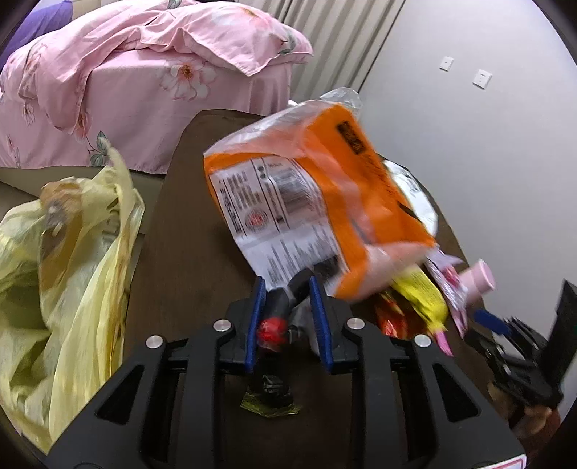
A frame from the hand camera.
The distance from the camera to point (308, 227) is 0.16 m.
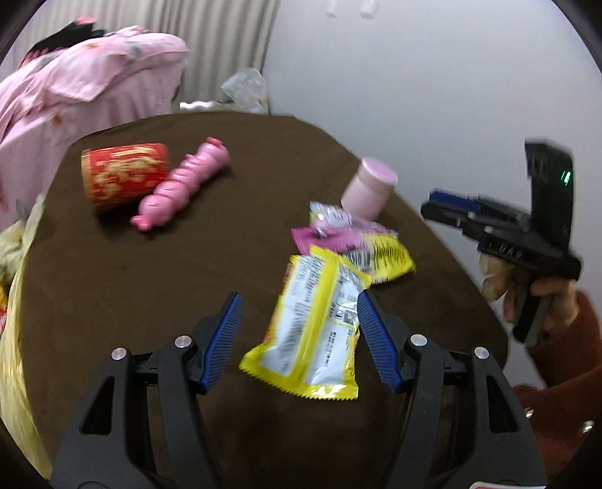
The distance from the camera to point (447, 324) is 0.21 m.
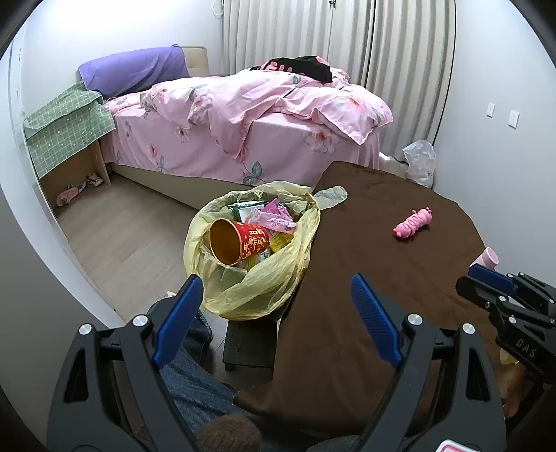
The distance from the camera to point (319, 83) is 0.81 m.
